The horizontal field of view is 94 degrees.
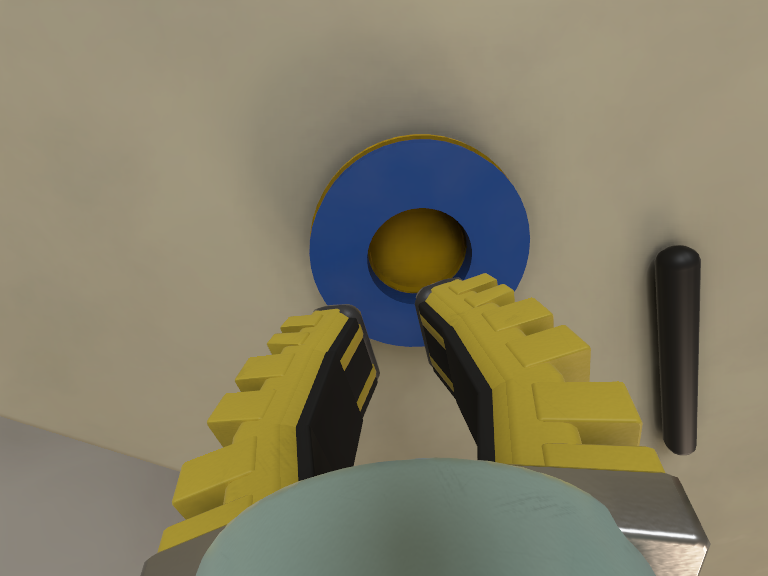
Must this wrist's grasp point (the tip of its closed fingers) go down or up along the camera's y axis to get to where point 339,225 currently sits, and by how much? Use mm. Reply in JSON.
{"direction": "up", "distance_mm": 47}

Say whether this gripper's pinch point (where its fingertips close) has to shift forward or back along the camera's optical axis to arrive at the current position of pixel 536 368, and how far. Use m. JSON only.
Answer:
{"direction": "back", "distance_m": 0.043}

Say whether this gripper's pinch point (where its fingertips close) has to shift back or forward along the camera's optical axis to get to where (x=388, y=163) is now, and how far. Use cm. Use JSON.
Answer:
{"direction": "forward", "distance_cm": 2.6}

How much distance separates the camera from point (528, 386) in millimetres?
70

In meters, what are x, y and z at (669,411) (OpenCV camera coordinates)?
(0.189, 0.082, 0.237)

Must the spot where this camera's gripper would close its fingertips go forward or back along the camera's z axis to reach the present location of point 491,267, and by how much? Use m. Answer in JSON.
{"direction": "forward", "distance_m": 0.049}

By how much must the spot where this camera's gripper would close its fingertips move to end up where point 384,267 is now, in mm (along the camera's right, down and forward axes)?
(-4, -31, 66)

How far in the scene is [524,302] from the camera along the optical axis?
92mm

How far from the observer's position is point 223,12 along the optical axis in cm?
14.1

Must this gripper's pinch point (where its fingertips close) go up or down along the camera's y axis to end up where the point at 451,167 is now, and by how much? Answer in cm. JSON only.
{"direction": "up", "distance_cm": 6.9}

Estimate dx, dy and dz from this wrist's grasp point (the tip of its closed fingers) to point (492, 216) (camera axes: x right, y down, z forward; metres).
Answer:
(0.043, -0.051, 0.038)

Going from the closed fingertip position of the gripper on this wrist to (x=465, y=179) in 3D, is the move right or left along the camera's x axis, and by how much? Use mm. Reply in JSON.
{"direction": "right", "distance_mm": 29}

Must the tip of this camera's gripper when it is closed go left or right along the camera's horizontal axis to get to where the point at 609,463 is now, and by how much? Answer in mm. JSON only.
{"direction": "right", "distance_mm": 29}

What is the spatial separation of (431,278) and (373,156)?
71 mm

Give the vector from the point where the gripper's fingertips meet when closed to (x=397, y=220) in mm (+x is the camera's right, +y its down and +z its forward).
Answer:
(2, -52, 54)

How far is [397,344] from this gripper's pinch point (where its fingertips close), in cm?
7.0

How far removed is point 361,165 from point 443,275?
0.237 ft

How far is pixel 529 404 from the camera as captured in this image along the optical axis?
66mm

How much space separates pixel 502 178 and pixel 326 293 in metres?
0.09

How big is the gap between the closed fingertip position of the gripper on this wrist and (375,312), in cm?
6.1
